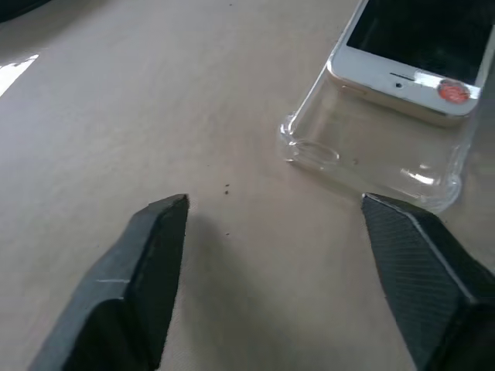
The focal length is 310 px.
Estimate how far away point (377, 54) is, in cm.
12.6
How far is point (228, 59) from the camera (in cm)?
14.3
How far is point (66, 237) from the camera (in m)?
0.10
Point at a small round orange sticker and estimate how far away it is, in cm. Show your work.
Pixel: (452, 92)
Opposite edges: (438, 87), (469, 96)
Span in pixels = √((469 − 438)² + (96 − 87)²) = 32 px
Actual span ≈ 1.1 cm
Depth = focal length × actual span ÷ span in pixels = 310 × 1.1 ÷ 32 = 10.7 cm
